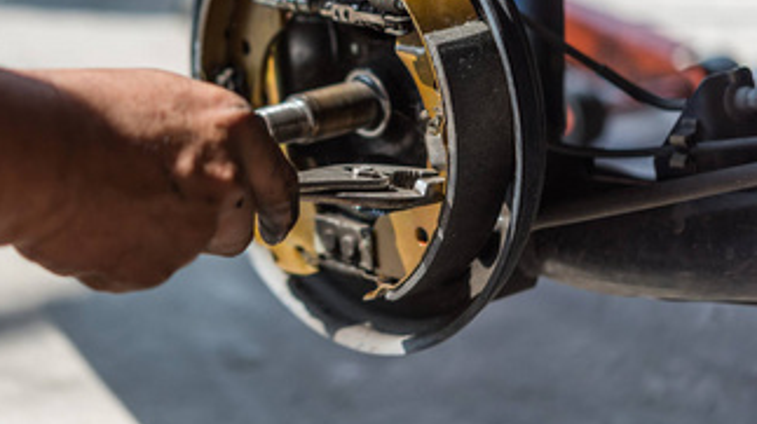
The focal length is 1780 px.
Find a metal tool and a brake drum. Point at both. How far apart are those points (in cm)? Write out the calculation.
Metal tool: pixel (371, 186), depth: about 87.0 cm
Brake drum: pixel (432, 71), depth: about 85.2 cm
Difference across the image: about 6.2 cm
Depth difference = 87.0 - 85.2 = 1.8 cm
Distance = sqrt(difference across the image^2 + depth difference^2) = sqrt(6.2^2 + 1.8^2) = 6.5 cm
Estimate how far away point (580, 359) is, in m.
1.207
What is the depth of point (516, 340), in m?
1.240
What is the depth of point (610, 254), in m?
0.923
